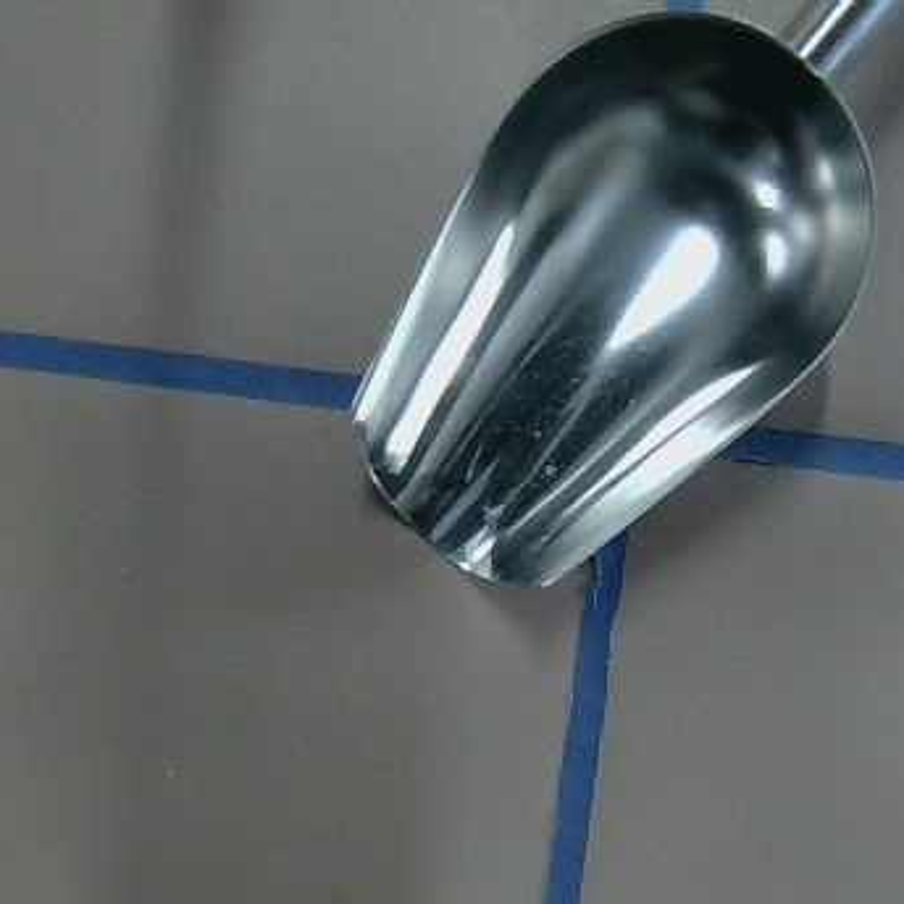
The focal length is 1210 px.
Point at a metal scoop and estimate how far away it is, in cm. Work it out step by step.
Location: (650, 261)
Edge pixels: (474, 176), (811, 365)
Size in the image = √((811 - 474)² + (365 - 176)²) = 386 px
Actual size ≈ 9.5 cm
Depth = focal length × actual size / size in the image = 1210 × 9.5 / 386 = 29.8 cm
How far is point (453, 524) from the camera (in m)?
0.32
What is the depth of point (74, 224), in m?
0.34
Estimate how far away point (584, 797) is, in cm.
33.5
